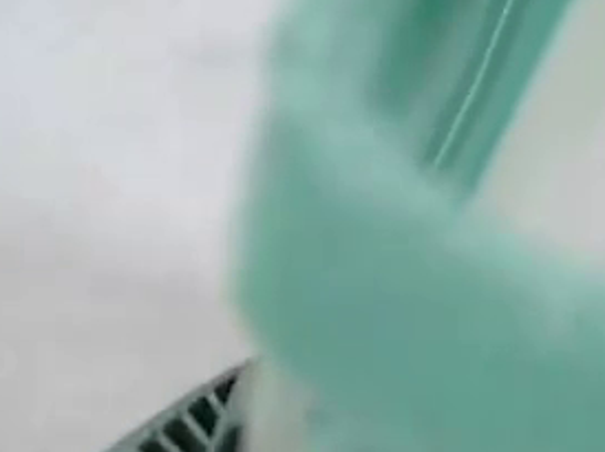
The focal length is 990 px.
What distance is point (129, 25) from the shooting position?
331 mm

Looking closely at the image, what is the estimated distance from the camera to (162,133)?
0.306m

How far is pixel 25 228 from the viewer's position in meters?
0.283

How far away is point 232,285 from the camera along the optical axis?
273mm

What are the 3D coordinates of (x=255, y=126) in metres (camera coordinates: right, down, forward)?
(-0.015, -0.031, 0.307)

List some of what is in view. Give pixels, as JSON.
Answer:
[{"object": "mint-green pouch", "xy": [559, 413]}]

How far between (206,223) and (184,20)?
8.3 centimetres

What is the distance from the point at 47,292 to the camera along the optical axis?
0.889 feet

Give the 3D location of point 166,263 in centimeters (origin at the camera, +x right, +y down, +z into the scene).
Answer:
(-3.8, 1.0, 27.9)

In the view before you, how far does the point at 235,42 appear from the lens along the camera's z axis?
330 mm

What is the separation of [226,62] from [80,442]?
135 mm

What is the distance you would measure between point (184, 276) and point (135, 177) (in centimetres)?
3.8

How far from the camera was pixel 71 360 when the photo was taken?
26.0cm

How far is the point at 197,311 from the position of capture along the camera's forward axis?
27.1 centimetres
